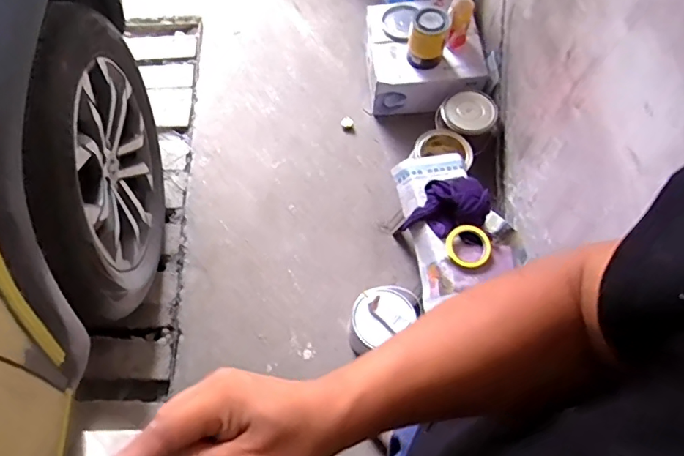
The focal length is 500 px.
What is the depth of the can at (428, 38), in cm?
148.8
